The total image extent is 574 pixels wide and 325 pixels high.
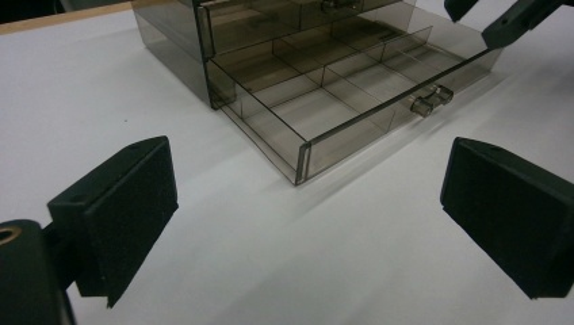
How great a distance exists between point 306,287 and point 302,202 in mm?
46

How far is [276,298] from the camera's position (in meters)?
0.122

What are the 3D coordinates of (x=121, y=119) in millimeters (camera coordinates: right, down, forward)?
(-115, -30, 203)

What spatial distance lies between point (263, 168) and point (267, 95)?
0.253 ft

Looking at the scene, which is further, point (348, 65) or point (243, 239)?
point (348, 65)

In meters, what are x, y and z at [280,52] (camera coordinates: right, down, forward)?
(-0.006, -0.100, 0.265)

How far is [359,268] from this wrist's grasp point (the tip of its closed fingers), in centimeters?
5.5

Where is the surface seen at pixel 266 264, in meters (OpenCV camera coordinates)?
(-0.010, 0.046, 0.132)

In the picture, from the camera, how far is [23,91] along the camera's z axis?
225 millimetres

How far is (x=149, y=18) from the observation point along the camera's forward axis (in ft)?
0.757

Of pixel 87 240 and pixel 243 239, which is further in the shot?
pixel 243 239

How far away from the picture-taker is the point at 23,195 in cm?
15.5

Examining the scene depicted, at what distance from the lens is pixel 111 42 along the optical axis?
0.290 meters

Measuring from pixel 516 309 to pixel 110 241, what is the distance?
0.152 metres

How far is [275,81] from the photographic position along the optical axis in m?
0.237

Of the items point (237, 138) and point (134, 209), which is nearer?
point (134, 209)

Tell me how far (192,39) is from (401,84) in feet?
0.550

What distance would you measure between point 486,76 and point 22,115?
37.2 cm

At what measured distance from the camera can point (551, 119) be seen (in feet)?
0.715

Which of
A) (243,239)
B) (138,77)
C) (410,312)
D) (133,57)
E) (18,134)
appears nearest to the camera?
(410,312)

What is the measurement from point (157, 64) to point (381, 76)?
197 millimetres

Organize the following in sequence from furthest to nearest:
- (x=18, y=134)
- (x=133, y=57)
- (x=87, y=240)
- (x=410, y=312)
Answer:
(x=133, y=57), (x=18, y=134), (x=410, y=312), (x=87, y=240)

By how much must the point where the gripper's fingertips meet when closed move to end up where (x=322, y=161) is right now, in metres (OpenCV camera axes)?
(0.010, -0.002, 0.054)

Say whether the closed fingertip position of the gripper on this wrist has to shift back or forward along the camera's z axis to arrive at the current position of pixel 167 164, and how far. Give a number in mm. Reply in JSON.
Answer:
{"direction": "back", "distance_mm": 24}

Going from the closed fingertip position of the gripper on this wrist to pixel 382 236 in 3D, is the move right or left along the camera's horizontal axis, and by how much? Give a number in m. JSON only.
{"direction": "right", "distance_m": 0.037}

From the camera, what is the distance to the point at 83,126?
0.647 ft

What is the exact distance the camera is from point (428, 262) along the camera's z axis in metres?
0.135
